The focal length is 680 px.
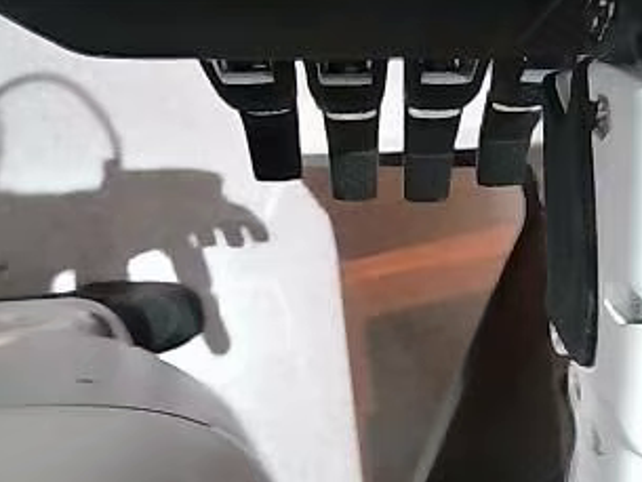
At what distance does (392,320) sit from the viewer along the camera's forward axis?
63.0cm

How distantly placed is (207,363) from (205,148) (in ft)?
0.596

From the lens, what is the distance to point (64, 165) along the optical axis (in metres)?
0.562

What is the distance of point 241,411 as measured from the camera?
0.590 m

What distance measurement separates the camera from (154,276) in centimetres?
57.6

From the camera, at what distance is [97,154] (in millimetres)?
570

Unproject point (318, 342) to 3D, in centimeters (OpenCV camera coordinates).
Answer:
(-0.1, 9.1, 61.1)

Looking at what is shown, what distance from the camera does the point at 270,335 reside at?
0.600 m

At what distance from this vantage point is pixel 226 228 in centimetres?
59.5

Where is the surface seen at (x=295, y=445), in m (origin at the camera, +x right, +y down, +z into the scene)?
(-0.021, 0.179, 0.601)

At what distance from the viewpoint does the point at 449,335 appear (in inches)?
25.37

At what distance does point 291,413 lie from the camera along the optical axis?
601mm

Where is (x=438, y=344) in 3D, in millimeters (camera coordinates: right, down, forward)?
(112, 99, 641)
